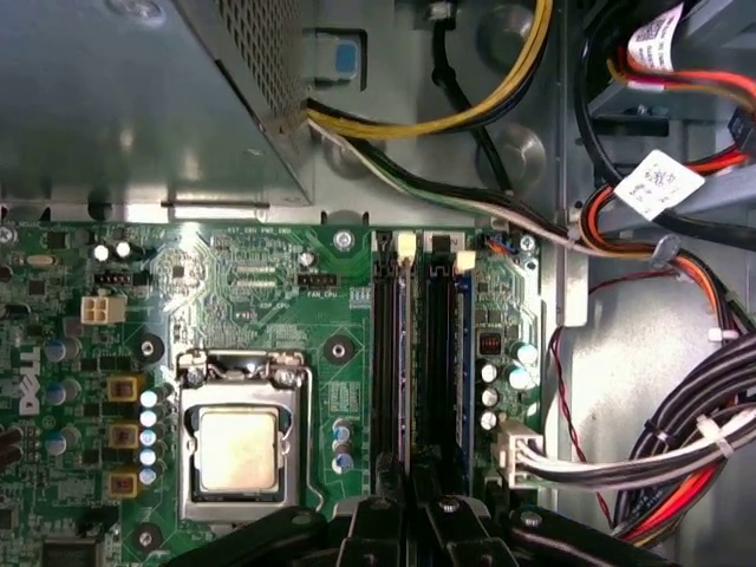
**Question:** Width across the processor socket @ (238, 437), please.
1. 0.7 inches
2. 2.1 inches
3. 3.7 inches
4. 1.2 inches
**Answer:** 4

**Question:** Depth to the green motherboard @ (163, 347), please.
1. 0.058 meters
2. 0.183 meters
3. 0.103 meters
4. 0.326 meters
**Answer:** 2

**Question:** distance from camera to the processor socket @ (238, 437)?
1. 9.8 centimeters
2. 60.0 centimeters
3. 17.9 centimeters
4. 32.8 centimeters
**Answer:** 3

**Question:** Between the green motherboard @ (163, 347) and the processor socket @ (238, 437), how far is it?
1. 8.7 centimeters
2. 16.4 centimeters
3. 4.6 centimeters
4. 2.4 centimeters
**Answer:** 3

